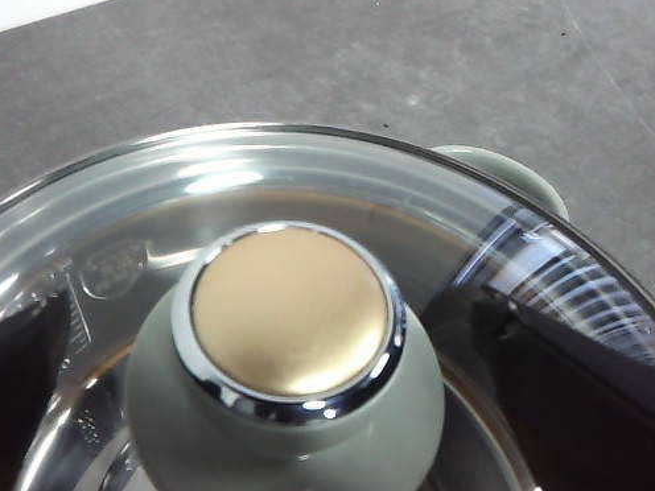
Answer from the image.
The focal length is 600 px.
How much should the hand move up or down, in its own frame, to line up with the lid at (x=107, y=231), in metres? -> Move the gripper 0.024 m down.
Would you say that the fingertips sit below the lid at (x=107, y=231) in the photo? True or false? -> True.
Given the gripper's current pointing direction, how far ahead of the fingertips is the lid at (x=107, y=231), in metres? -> Something like 0.091 m.
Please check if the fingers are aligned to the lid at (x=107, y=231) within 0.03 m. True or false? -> false
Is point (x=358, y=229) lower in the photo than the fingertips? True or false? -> False.
